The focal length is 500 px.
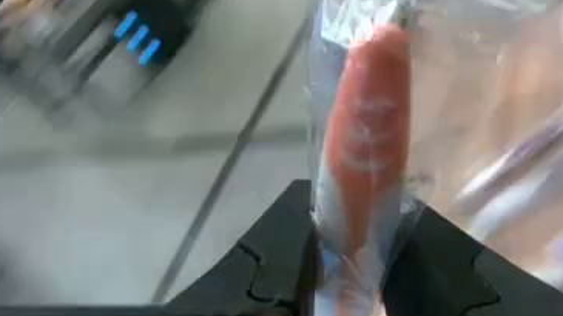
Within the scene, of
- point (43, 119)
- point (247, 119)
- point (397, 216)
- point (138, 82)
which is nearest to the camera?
point (397, 216)

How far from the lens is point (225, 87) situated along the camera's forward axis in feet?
10.19

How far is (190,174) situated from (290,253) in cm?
259.6

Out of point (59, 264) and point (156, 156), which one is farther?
point (156, 156)

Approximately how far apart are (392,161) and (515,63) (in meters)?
0.49

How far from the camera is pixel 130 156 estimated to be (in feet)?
10.36

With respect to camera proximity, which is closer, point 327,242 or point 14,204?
point 327,242

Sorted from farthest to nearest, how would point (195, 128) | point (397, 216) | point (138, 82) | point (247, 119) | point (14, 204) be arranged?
1. point (138, 82)
2. point (14, 204)
3. point (195, 128)
4. point (247, 119)
5. point (397, 216)

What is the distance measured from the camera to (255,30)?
348.0 cm

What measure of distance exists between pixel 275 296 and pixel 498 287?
0.093 feet

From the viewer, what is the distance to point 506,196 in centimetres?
39.8

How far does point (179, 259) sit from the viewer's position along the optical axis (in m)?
2.21

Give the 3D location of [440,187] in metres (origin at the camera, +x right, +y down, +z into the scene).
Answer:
(0.144, 0.026, 0.448)

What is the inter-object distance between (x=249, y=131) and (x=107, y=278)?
975 millimetres

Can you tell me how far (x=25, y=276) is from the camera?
2.80m

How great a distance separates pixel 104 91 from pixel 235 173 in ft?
6.02

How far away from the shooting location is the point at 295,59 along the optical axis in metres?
2.88

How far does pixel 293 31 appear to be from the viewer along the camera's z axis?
311.6cm

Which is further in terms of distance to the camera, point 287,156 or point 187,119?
point 187,119

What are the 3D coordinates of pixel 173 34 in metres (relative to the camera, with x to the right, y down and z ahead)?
(-0.806, -0.928, 3.729)

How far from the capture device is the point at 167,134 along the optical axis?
309.0 centimetres

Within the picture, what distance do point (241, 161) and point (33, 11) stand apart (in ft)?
6.70

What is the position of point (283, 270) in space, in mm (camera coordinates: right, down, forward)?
(0, 15, 69)
